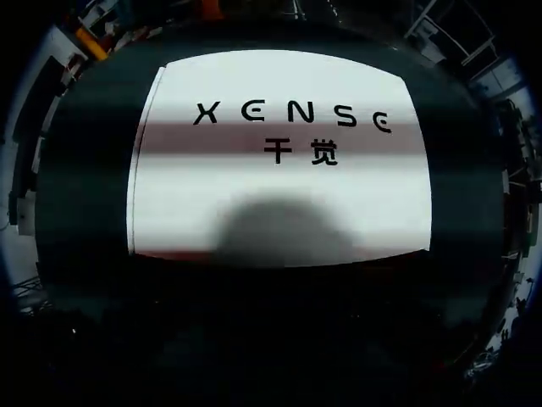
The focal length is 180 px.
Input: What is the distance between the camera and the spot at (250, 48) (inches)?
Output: In camera coordinates, the spot at (250, 48) has a depth of 5 inches.
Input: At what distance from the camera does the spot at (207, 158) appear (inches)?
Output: The spot at (207, 158) lies at roughly 3 inches from the camera.
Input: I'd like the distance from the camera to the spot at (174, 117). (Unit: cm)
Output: The spot at (174, 117) lies at roughly 9 centimeters from the camera.
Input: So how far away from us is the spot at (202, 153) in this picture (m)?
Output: The spot at (202, 153) sits 0.09 meters from the camera.
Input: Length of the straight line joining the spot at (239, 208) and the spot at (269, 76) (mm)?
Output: The spot at (239, 208) and the spot at (269, 76) are 80 millimeters apart.
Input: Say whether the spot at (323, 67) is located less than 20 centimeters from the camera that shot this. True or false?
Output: True.
